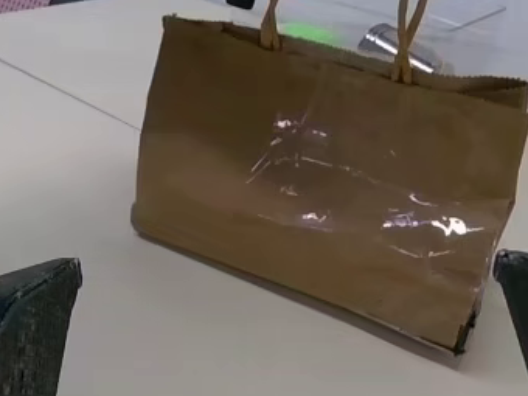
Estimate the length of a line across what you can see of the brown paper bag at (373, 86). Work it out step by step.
Physical size ≈ 19.9 cm
Edge pixels: (172, 17), (524, 139)
Apparent size = √((524 - 172)² + (139 - 17)²) = 373 px
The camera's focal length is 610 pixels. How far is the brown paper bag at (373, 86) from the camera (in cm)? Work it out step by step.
Depth = focal length × physical size / apparent size = 610 × 19.9 / 373 = 32.5 cm
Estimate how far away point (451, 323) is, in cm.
30.9
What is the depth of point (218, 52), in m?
0.342
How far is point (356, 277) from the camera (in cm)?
32.5
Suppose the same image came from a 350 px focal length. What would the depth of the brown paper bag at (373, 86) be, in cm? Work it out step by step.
Depth = focal length × physical size / apparent size = 350 × 19.9 / 373 = 18.7 cm
